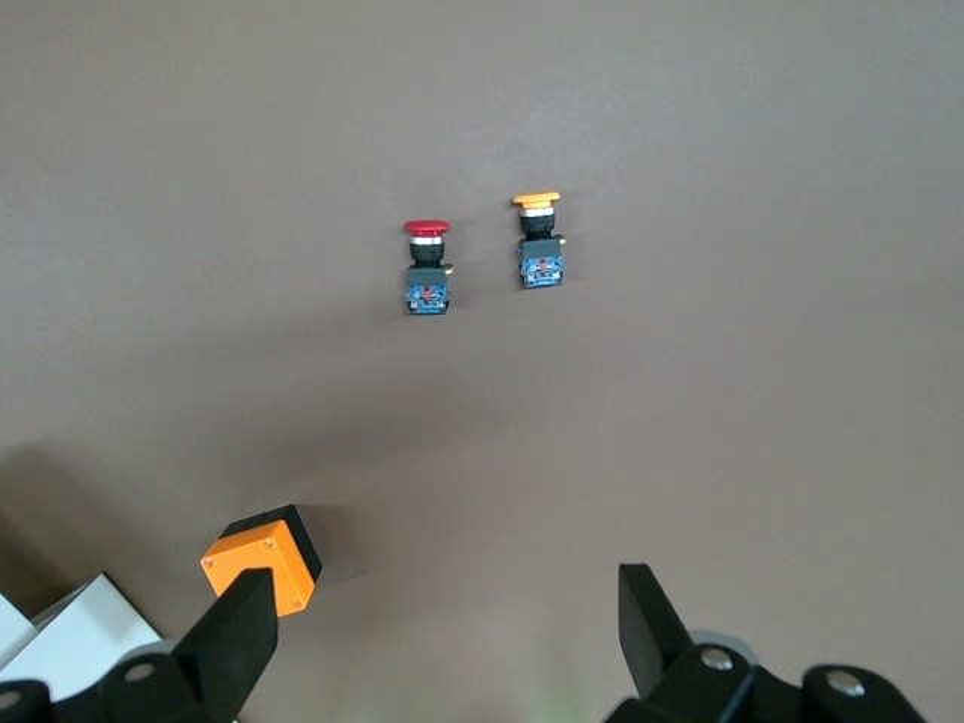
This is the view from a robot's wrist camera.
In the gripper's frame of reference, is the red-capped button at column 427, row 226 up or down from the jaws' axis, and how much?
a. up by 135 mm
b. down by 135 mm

a

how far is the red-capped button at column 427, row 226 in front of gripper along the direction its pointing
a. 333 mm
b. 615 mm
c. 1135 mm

a

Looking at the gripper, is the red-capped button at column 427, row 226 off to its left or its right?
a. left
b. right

a

